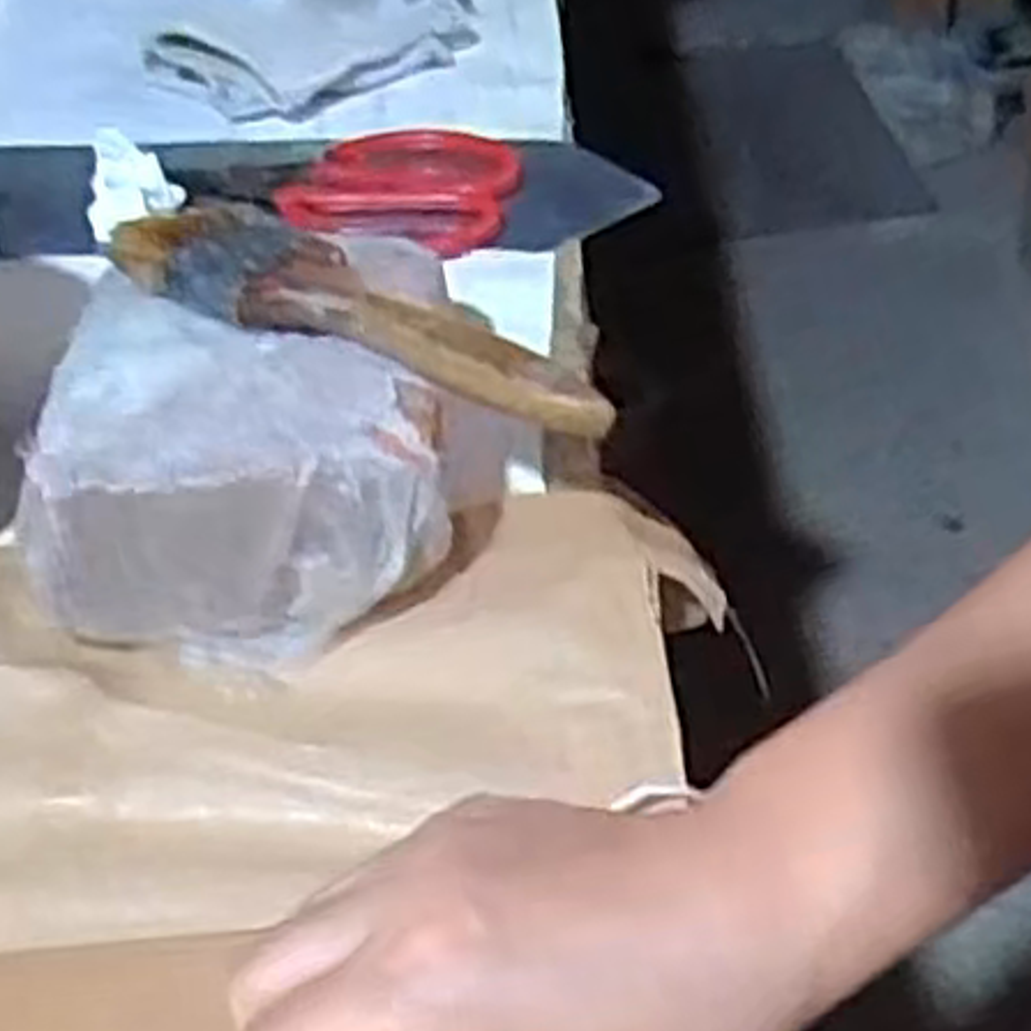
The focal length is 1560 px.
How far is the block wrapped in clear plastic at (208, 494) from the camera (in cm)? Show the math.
Endpoints: (15, 521), (451, 521)
Real span ≈ 13.0 cm
Apparent span = 451 − 15 = 436 px
Distance from the camera = focal length × real span ÷ apparent span = 1560 × 13.0 ÷ 436 = 46.5 cm
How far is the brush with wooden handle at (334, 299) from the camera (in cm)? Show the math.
Endpoints: (110, 235), (611, 404)
Real span ≈ 15.8 cm
Apparent span = √((611 − 110)² + (404 − 235)²) = 529 px
Distance from the camera = focal length × real span ÷ apparent span = 1560 × 15.8 ÷ 529 = 46.6 cm
